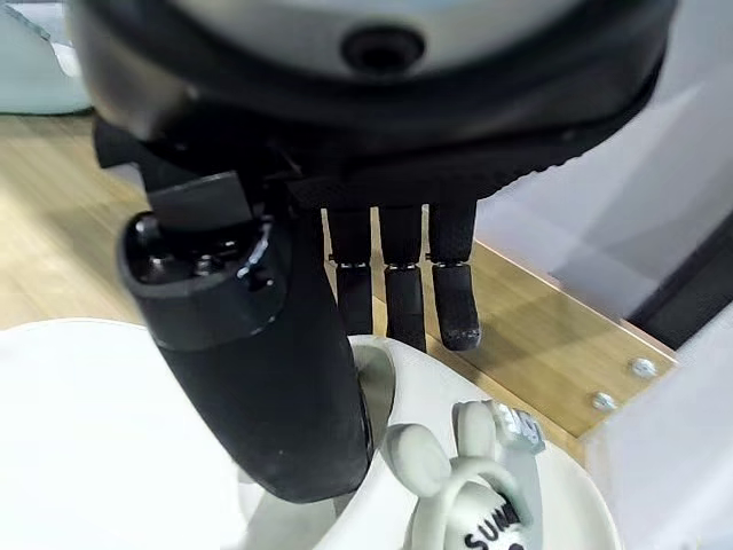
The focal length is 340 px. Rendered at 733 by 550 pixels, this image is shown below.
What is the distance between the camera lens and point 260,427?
0.218 feet

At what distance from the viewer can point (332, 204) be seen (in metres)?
0.08

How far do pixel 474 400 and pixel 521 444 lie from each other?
0.01m

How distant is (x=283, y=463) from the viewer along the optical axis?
0.239 feet

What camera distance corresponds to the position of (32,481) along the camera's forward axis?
0.13m

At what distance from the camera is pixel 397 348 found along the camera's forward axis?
88 millimetres

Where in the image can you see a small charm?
[477, 481]

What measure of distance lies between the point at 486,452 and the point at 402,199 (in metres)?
0.06

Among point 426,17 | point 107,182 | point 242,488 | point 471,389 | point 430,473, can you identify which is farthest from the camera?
point 107,182

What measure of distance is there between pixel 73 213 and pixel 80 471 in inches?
8.98

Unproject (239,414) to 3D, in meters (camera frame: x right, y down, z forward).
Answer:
(-0.023, 0.023, 0.064)

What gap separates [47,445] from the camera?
139 millimetres

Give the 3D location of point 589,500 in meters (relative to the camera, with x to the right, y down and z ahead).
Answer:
(0.064, 0.061, 0.098)

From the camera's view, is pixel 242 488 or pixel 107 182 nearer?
pixel 242 488

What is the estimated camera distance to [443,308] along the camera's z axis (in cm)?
15.0

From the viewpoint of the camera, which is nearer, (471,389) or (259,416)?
(259,416)

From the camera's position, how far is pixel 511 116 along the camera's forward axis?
0.05 metres

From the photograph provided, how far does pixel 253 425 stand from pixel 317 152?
0.168 ft
